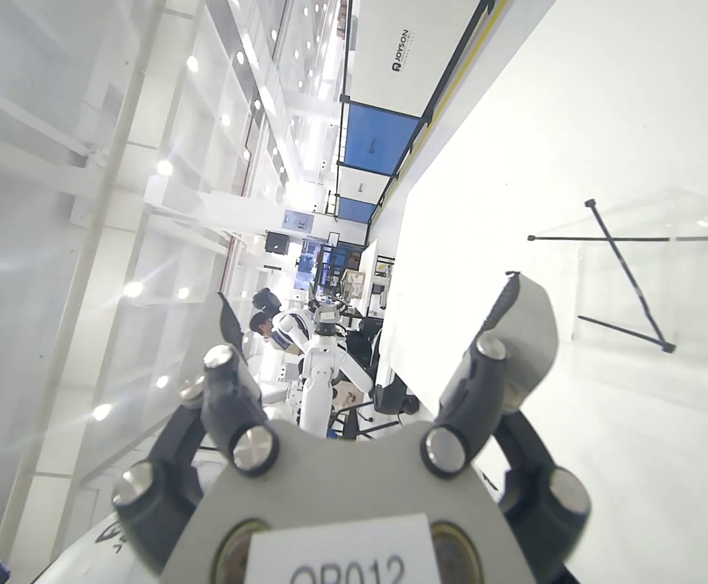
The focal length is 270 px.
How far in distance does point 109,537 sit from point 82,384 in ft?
14.29

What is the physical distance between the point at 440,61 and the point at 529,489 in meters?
3.10

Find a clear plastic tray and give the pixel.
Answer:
(680, 288)

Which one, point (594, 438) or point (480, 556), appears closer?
point (480, 556)

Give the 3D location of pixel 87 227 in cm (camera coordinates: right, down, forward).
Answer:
(-336.1, -64.2, 302.0)

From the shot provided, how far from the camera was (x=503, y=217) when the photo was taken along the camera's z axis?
33.8cm

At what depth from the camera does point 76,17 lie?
2276 millimetres

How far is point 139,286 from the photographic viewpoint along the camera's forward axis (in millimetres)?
3536

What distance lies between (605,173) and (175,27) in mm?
4734

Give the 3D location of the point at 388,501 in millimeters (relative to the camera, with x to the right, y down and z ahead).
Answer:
(6, 46, 51)

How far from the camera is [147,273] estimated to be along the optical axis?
11.992 ft

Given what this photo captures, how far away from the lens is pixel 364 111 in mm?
3088

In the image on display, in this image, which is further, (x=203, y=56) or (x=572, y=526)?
(x=203, y=56)

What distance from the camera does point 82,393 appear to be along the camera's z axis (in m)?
3.10

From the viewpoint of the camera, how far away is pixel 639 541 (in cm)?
14.5

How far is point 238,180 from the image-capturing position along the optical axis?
4979 mm

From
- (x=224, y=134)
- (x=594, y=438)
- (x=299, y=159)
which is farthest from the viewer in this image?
(x=299, y=159)

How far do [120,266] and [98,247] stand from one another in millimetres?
331
